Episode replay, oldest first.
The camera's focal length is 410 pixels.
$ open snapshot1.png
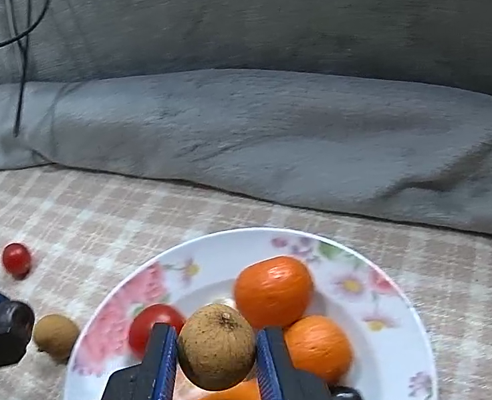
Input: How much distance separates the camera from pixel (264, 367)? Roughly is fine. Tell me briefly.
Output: Pixel (264, 367) lies at roughly 10 centimetres from the camera.
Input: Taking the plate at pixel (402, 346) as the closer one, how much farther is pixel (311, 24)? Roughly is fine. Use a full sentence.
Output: Behind the plate at pixel (402, 346), at a greater camera distance, sits pixel (311, 24), by 8 centimetres.
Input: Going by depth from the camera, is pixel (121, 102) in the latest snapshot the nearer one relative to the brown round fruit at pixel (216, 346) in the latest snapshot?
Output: No.
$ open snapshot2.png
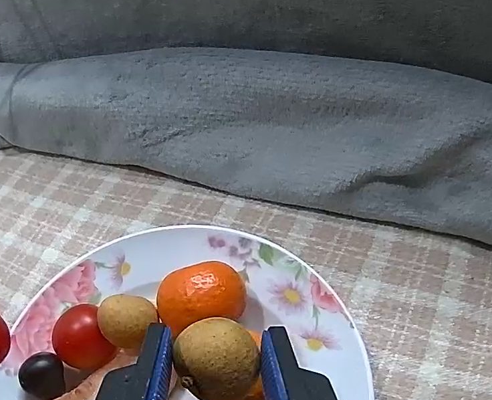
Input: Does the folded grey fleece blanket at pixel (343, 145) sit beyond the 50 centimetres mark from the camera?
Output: No.
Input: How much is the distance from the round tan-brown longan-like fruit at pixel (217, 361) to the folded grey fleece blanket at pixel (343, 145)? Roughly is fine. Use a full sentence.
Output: The folded grey fleece blanket at pixel (343, 145) lies at a distance from the round tan-brown longan-like fruit at pixel (217, 361) of about 16 centimetres.
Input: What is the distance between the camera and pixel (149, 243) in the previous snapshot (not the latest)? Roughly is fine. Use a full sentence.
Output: Seen from the camera, pixel (149, 243) in the previous snapshot (not the latest) lies at a depth of 29 centimetres.
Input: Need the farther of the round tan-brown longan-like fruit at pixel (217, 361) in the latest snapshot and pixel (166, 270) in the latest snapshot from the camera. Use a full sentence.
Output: Of the two, the round tan-brown longan-like fruit at pixel (217, 361) in the latest snapshot and pixel (166, 270) in the latest snapshot, the farther is pixel (166, 270) in the latest snapshot.
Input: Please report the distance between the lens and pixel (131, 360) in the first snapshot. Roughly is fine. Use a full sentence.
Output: The distance from the camera to pixel (131, 360) in the first snapshot is 20 centimetres.
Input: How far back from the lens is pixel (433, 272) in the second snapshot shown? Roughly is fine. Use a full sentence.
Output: Measured from the camera, pixel (433, 272) in the second snapshot shown is 21 centimetres away.
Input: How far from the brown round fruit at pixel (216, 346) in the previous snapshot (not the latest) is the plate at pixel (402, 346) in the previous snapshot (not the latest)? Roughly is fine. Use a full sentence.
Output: As the crow flies, the plate at pixel (402, 346) in the previous snapshot (not the latest) to the brown round fruit at pixel (216, 346) in the previous snapshot (not the latest) is 11 centimetres.
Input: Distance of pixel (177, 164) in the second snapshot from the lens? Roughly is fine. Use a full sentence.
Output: The z-distance from the camera to pixel (177, 164) in the second snapshot is 27 centimetres.
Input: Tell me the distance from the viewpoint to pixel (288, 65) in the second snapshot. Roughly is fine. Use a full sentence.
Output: Pixel (288, 65) in the second snapshot lies at roughly 23 centimetres from the camera.
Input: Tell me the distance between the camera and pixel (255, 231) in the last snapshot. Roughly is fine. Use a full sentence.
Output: Judging by eye, pixel (255, 231) in the last snapshot is 25 centimetres from the camera.
